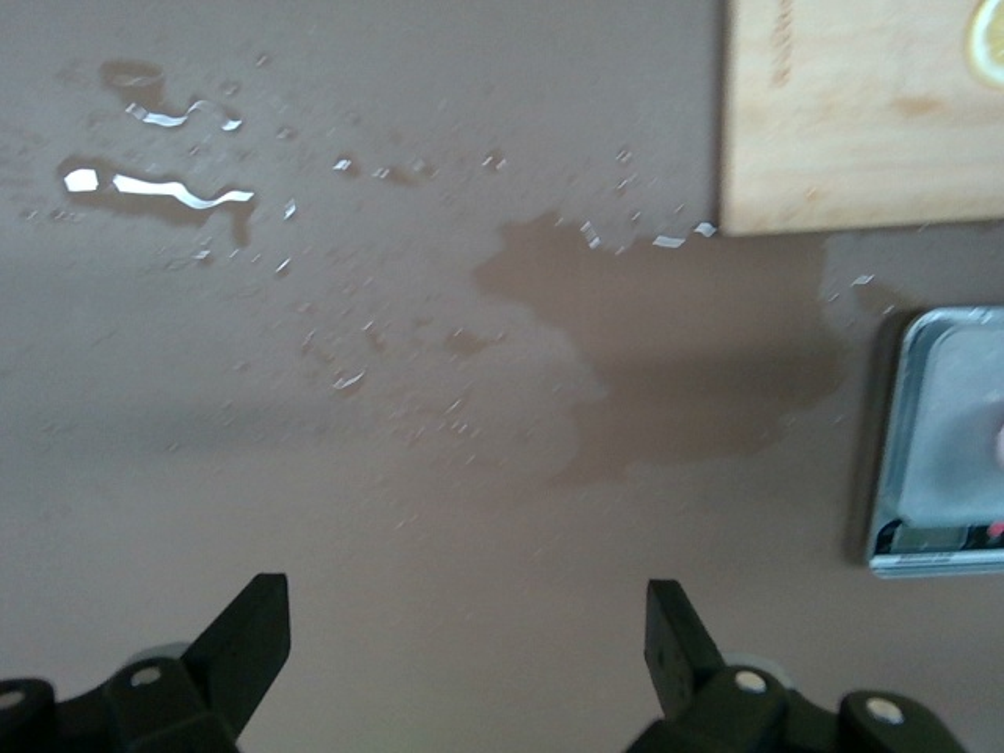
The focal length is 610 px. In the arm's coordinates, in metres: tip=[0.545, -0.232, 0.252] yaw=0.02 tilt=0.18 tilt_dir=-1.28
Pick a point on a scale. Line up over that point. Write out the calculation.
Scale: pixel (938, 485)
Where the gripper would land: (472, 376)
Offset right in the image ≈ 0.316 m
Offset up in the image ≈ -0.079 m
Image right, in the arm's axes = (cos(yaw), sin(yaw)) = (cos(0.02), sin(0.02)) = (1.000, 0.020)
Image up, in the arm's axes = (-sin(yaw), cos(yaw)) = (-0.020, 1.000)
Move = offset right × image right + offset up × image up = 0.316 × (1.000, 0.020) + (-0.079) × (-0.020, 1.000) = (0.318, -0.073) m
Target = tip + move = (0.545, -0.232) + (0.318, -0.073) = (0.863, -0.305) m
Distance to move = √(0.318² + (-0.073)²) = 0.326 m
Lined up before the move (within 0.02 m)? 0.326 ≥ 0.02, so no
